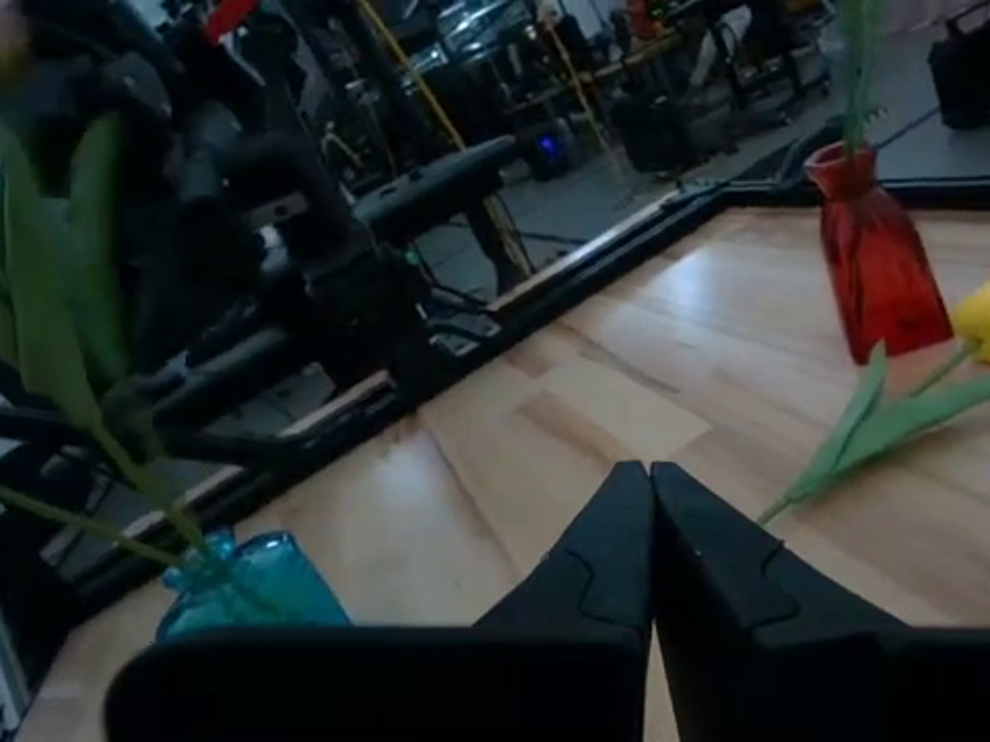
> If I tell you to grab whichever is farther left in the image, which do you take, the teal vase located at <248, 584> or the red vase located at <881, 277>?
The teal vase.
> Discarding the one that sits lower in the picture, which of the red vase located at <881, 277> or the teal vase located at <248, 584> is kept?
The red vase.
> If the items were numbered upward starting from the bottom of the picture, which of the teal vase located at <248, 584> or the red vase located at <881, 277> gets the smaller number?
The teal vase.
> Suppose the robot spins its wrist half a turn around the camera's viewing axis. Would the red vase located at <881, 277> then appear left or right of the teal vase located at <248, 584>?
Left.
